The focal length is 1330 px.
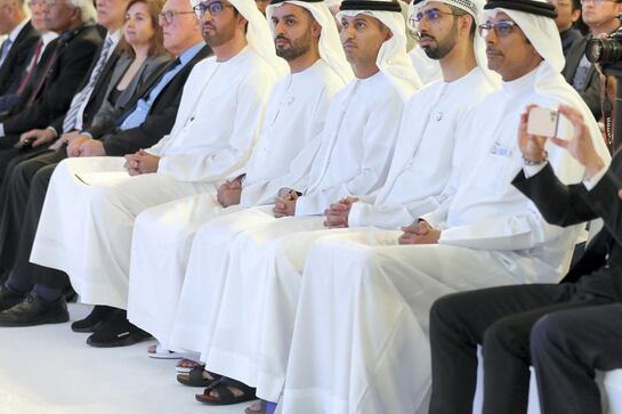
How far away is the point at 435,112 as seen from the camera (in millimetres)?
4432

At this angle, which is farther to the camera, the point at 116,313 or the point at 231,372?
the point at 116,313

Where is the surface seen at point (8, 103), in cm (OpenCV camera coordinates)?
(-169, -58, 747)

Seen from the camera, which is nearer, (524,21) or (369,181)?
(524,21)

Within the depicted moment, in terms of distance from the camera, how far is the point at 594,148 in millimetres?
3289

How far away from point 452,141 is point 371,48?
26.6 inches

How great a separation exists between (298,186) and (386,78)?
0.57 m

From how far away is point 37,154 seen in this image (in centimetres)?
671

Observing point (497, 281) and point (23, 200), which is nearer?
point (497, 281)

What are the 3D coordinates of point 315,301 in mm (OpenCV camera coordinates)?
(14, 288, 4040)

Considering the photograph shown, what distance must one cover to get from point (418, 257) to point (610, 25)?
9.34 ft

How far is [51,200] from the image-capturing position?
235 inches

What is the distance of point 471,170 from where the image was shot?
4.16m

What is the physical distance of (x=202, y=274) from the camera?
4.85 m

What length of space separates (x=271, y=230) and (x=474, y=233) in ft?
2.90

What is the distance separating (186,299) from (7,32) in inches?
150

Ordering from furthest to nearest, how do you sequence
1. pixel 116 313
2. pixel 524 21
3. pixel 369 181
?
pixel 116 313 > pixel 369 181 > pixel 524 21

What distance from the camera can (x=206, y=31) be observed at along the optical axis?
223 inches

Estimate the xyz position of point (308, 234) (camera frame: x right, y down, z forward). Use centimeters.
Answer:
(-1, 9, 437)

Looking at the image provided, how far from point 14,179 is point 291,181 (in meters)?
1.89

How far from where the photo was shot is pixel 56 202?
19.5ft

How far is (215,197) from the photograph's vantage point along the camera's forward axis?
17.9ft

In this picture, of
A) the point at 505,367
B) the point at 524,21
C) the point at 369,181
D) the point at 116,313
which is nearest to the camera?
the point at 505,367
